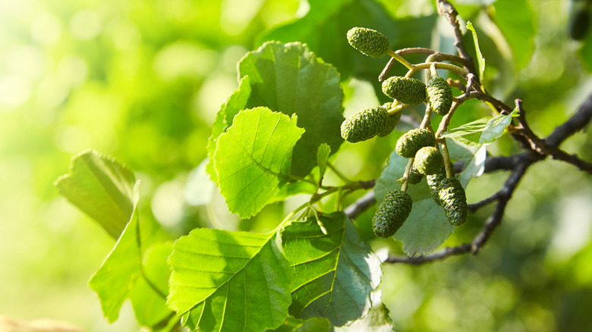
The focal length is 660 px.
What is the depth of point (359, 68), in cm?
30.8
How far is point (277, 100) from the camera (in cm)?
24.5
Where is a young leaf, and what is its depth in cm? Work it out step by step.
Position in the image: (297, 95)
Opposite edges: (266, 42), (332, 150)
Size in pixels = sqrt((332 - 266)^2 + (150 - 42)^2) = 127 px
True size ≈ 4.7 cm
Depth = focal length * true size / size in pixels = 660 * 4.7 / 127 = 24.4 cm
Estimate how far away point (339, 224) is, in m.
0.239
